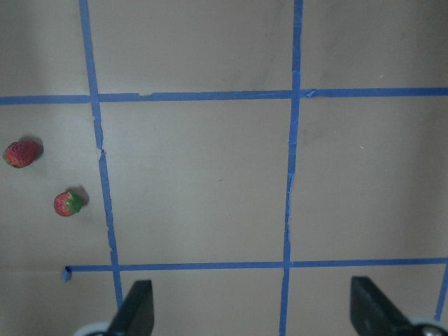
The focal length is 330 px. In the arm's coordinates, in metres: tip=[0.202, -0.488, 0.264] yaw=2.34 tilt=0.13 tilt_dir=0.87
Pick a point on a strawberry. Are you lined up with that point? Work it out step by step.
Strawberry: at (19, 154)
Spot straight below the gripper: (233, 167)
Offset right in the image ≈ -0.254 m
Offset up in the image ≈ 0.030 m
Image right, in the arm's axes = (cos(yaw), sin(yaw)) = (cos(2.34), sin(2.34)) = (-0.696, 0.718)
Image up, in the arm's axes = (-sin(yaw), cos(yaw)) = (-0.718, -0.696)
Move = offset right × image right + offset up × image up = -0.254 × (-0.696, 0.718) + 0.030 × (-0.718, -0.696) = (0.155, -0.203) m
Goal = tip + move = (0.202, -0.488) + (0.155, -0.203) = (0.357, -0.691) m
Distance to move = √(0.155² + (-0.203)²) = 0.255 m
Lined up (within 0.02 m)? 0.255 ≥ 0.02, so no
